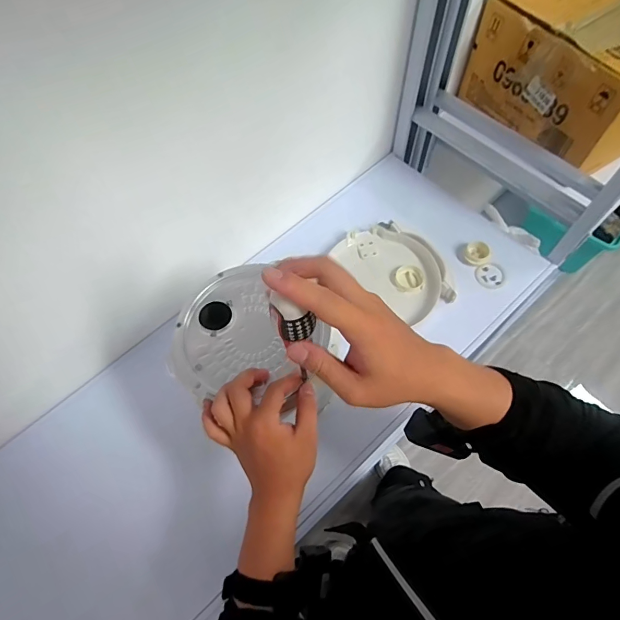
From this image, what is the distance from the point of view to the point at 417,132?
88.3 cm

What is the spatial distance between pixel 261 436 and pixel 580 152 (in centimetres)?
80.0

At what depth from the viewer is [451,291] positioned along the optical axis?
71.2cm

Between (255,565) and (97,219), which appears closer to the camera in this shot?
(255,565)

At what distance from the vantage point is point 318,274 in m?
0.317

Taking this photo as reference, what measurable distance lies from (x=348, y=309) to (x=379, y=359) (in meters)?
0.045

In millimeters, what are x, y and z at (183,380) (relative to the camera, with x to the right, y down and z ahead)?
(-154, 87, 489)

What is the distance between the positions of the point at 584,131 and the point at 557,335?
1.378m

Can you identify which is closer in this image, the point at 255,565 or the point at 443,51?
the point at 255,565

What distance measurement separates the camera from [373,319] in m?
0.301

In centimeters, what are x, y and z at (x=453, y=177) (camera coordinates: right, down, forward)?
(55.8, -50.7, 165.6)

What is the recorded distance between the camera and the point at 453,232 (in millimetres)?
839

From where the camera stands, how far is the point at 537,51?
2.541 ft

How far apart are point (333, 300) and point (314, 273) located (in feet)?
0.129

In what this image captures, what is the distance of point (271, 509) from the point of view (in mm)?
407

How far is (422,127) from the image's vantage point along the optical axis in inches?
33.72

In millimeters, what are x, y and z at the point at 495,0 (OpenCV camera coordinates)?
(343, -570, 819)

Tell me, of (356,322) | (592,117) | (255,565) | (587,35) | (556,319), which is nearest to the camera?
(356,322)

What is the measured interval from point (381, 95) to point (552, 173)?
33.3cm

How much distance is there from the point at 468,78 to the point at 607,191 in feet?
1.361

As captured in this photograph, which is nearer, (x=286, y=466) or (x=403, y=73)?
(x=286, y=466)

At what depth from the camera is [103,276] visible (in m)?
0.686

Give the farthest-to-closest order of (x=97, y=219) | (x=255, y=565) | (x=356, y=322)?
(x=97, y=219) → (x=255, y=565) → (x=356, y=322)
